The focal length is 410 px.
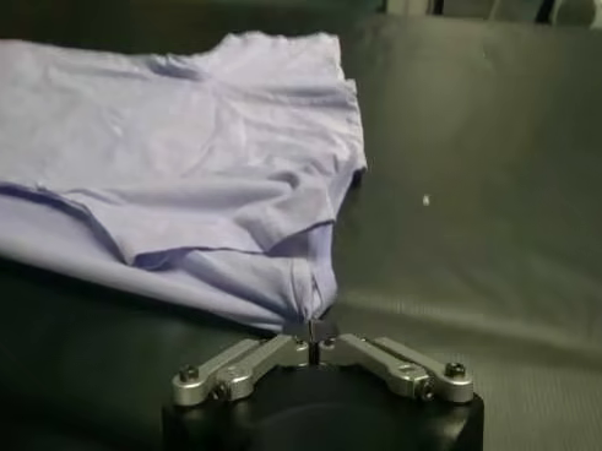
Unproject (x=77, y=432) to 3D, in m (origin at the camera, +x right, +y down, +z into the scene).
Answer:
(-0.121, 0.112, 0.212)

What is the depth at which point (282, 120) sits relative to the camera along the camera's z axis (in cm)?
36.1

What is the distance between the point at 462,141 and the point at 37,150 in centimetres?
39.1

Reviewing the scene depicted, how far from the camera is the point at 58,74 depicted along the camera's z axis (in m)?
0.46

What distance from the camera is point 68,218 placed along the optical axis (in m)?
0.29

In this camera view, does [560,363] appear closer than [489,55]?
Yes

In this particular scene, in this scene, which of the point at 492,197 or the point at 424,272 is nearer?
the point at 424,272

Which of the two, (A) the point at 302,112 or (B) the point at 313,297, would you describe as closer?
(B) the point at 313,297

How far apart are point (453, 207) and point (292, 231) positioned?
0.14 meters

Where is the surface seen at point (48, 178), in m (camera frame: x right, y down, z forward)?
(-0.208, -0.039, 0.325)

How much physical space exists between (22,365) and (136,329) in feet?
0.23

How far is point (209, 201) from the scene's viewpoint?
29.3 centimetres

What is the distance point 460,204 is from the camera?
0.32 meters

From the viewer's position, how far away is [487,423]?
21.2cm

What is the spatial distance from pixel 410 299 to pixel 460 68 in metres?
0.33

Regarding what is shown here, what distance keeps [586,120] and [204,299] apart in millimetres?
397

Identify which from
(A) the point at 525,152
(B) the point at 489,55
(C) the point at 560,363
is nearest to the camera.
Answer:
(C) the point at 560,363

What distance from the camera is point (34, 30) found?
563mm

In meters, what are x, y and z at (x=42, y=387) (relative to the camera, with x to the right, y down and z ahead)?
(-0.151, 0.095, 0.228)

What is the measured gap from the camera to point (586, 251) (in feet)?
0.95

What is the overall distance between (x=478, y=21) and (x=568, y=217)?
0.36m

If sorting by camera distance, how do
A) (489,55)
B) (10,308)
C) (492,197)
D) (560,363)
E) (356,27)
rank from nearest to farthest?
(560,363)
(10,308)
(492,197)
(489,55)
(356,27)

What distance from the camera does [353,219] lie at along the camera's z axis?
1.023 feet
